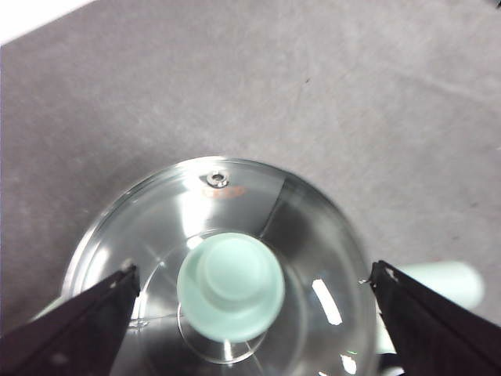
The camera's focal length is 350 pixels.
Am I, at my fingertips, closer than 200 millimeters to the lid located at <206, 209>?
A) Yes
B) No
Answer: A) Yes
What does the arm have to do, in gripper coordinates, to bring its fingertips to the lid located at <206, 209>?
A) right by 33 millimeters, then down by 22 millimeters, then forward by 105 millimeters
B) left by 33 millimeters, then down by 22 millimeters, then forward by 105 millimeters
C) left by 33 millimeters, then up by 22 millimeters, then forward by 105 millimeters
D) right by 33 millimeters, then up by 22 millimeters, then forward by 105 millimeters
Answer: B) left by 33 millimeters, then down by 22 millimeters, then forward by 105 millimeters
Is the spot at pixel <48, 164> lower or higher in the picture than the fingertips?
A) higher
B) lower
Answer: A) higher
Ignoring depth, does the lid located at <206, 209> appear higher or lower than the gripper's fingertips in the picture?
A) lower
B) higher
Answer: B) higher
